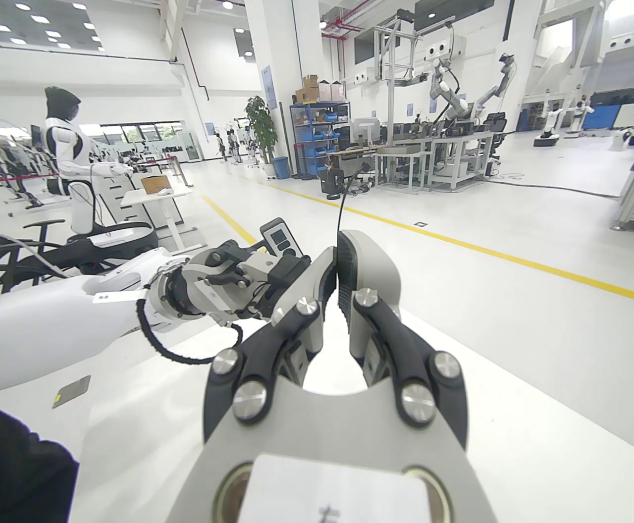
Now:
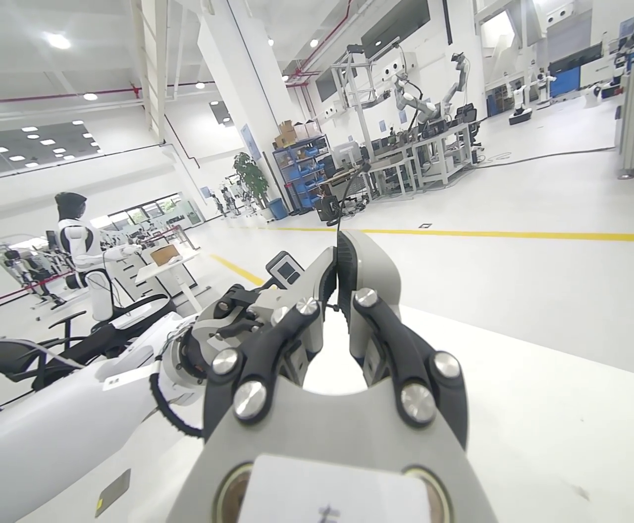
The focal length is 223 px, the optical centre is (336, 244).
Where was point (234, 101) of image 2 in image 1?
[261, 36]
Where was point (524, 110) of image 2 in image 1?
[552, 134]
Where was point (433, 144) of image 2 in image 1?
[453, 144]
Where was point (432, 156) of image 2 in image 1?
[448, 156]
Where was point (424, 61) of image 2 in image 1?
[472, 52]
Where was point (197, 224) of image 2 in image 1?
[194, 160]
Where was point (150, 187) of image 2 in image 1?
[151, 106]
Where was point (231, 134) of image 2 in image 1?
[250, 72]
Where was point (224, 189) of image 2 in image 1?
[230, 131]
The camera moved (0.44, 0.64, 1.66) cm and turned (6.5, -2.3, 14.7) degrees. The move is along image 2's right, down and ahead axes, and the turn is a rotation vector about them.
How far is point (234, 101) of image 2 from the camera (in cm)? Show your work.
Same point in image 1: (261, 36)
Lens distortion: small
Without the rotation = (261, 36) rotated by (-6.5, 2.3, -14.7) degrees = (235, 103)
Shift in y = 103 - 101 = 2 px, too small to triangulate
Depth: about 528.3 cm
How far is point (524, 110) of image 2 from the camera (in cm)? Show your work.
Same point in image 1: (552, 134)
Lens distortion: small
Without the rotation = (552, 134) rotated by (-6.5, 2.3, -14.7) degrees = (524, 110)
Shift in x = 524 - 524 = 0 px, too small to triangulate
Depth: about 628.9 cm
